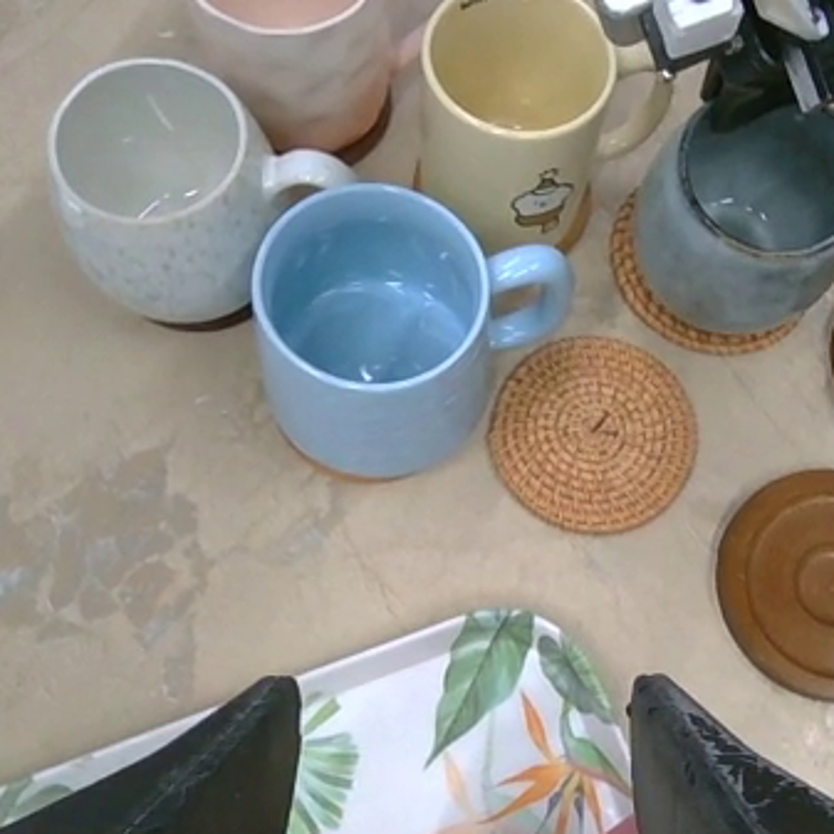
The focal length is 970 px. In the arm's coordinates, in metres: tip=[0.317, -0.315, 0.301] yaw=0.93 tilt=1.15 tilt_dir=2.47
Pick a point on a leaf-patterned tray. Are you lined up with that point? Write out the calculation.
Leaf-patterned tray: pixel (468, 738)
Where the gripper would land if it went straight down: (446, 796)
Gap right in the picture: about 0.009 m
Gap up in the picture: about 0.024 m
Picture right, in the arm's axes = (cos(yaw), sin(yaw)) = (cos(0.93), sin(0.93)) = (0.598, 0.802)
Picture up, in the arm's axes = (-sin(yaw), cos(yaw)) = (-0.802, 0.598)
Move = gap right * picture right + gap up * picture up = 0.009 * (0.598, 0.802) + 0.024 * (-0.802, 0.598) = (-0.014, 0.022) m
New position = tip + move = (0.317, -0.315) + (-0.014, 0.022) = (0.303, -0.293) m
Distance to move = sqrt((-0.014)^2 + 0.022^2) = 0.026 m
Lined up (within 0.02 m)? 0.026 >= 0.02, so no
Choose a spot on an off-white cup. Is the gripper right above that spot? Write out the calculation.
Off-white cup: pixel (171, 184)
Where the gripper would land if it went straight down: (446, 796)
Gap right in the picture: about -0.135 m
Gap up in the picture: about 0.271 m
Picture right, in the arm's axes = (cos(yaw), sin(yaw)) = (cos(0.93), sin(0.93)) = (0.598, 0.802)
Picture up, in the arm's axes = (-sin(yaw), cos(yaw)) = (-0.802, 0.598)
Move = gap right * picture right + gap up * picture up = -0.135 * (0.598, 0.802) + 0.271 * (-0.802, 0.598) = (-0.298, 0.054) m
New position = tip + move = (0.317, -0.315) + (-0.298, 0.054) = (0.019, -0.261) m
Distance to move = sqrt((-0.298)^2 + 0.054^2) = 0.303 m
Lined up (within 0.02 m)? 0.303 >= 0.02, so no
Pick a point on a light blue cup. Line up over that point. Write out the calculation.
Light blue cup: pixel (374, 288)
Where the gripper would land if it went straight down: (446, 796)
Gap right in the picture: about -0.039 m
Gap up in the picture: about 0.230 m
Picture right, in the arm's axes = (cos(yaw), sin(yaw)) = (cos(0.93), sin(0.93)) = (0.598, 0.802)
Picture up, in the arm's axes = (-sin(yaw), cos(yaw)) = (-0.802, 0.598)
Move = gap right * picture right + gap up * picture up = -0.039 * (0.598, 0.802) + 0.230 * (-0.802, 0.598) = (-0.208, 0.106) m
New position = tip + move = (0.317, -0.315) + (-0.208, 0.106) = (0.109, -0.209) m
Distance to move = sqrt((-0.208)^2 + 0.106^2) = 0.233 m
Lined up to begin with (within 0.02 m)? 0.233 >= 0.02, so no
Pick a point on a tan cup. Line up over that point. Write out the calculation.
Tan cup: pixel (523, 70)
Where the gripper would land if it went straight down: (446, 796)
Gap right in the picture: about 0.027 m
Gap up in the picture: about 0.323 m
Picture right, in the arm's axes = (cos(yaw), sin(yaw)) = (cos(0.93), sin(0.93)) = (0.598, 0.802)
Picture up, in the arm's axes = (-sin(yaw), cos(yaw)) = (-0.802, 0.598)
Move = gap right * picture right + gap up * picture up = 0.027 * (0.598, 0.802) + 0.323 * (-0.802, 0.598) = (-0.243, 0.215) m
New position = tip + move = (0.317, -0.315) + (-0.243, 0.215) = (0.074, -0.100) m
Distance to move = sqrt((-0.243)^2 + 0.215^2) = 0.324 m
Lined up to begin with (within 0.02 m)? 0.324 >= 0.02, so no
